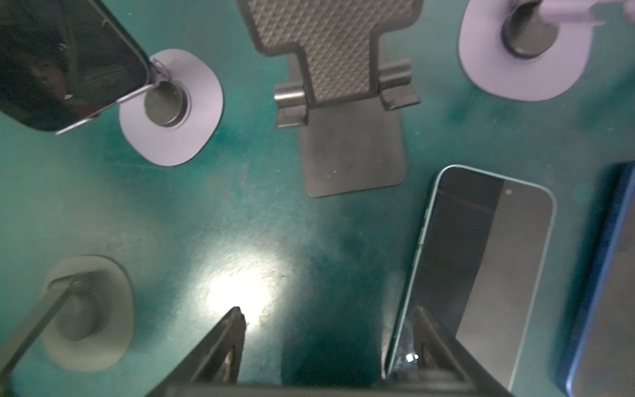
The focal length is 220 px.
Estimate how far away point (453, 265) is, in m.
0.15
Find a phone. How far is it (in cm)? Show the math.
Location: (488, 222)
Opposite edges: (413, 266), (533, 297)
Apparent span = sqrt((533 - 413)^2 + (297 - 266)^2) = 124 px
Physical span: about 7.7 cm
Depth = focal length * physical span / apparent span = 220 * 7.7 / 124 = 13.7 cm
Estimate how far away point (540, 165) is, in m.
0.15
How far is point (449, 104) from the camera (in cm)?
15.7
